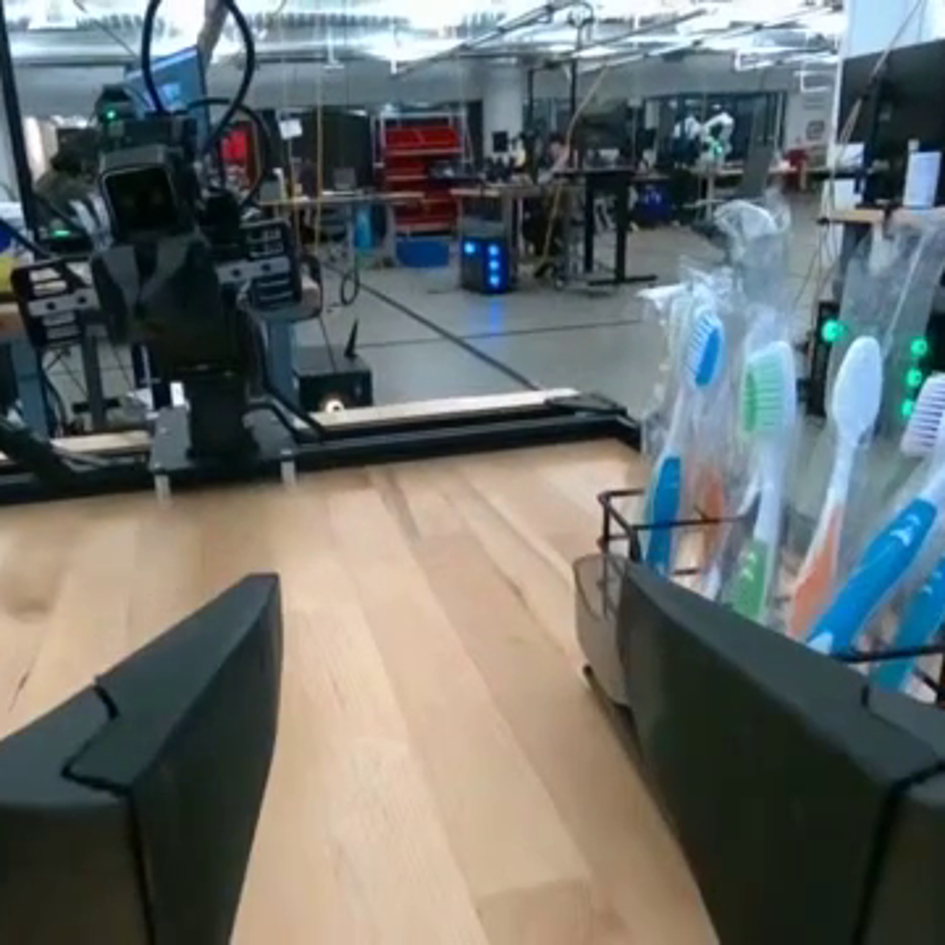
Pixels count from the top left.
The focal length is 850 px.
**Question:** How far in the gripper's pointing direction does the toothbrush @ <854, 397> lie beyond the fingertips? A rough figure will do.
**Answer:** ~17 centimetres.

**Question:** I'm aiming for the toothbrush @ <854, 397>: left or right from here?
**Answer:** Right.

